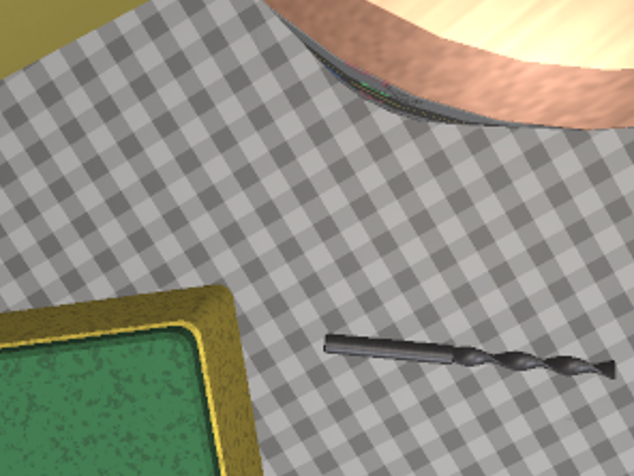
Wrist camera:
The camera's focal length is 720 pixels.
Query: What's the spatial distance between the sponge at (39, 434) and point (202, 322)? Report lengths in metres. Return JSON.
Result: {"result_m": 0.035}
Query: Between the sponge at (39, 434) and point (300, 142), which is at greater depth? Return JSON.
Result: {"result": "point (300, 142)"}
Query: Give the 3D distance separating point (253, 397) and point (176, 170). Report lengths in metres. Return JSON.
Result: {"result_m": 0.056}
Query: From this vantage point, how far off is point (176, 170)? Report lengths in metres. Return JSON.
Result: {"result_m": 0.163}
Query: Depth reading at point (313, 425)? Report lengths in metres. Return JSON.
Result: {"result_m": 0.170}
Query: Say which is nearer to the lens: point (202, 322) or point (20, 206). Return JSON.
Result: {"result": "point (202, 322)"}
